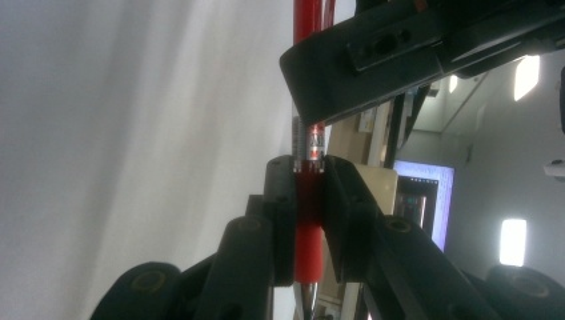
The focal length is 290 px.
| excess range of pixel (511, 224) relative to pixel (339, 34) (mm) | 2651 |
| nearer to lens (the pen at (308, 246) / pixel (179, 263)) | pen at (308, 246) |
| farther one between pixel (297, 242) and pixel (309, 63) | pixel (297, 242) |
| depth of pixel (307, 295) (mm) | 88 |
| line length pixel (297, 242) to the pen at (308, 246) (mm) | 3 |
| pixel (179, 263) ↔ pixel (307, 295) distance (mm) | 94 |
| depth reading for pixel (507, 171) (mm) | 2901 |
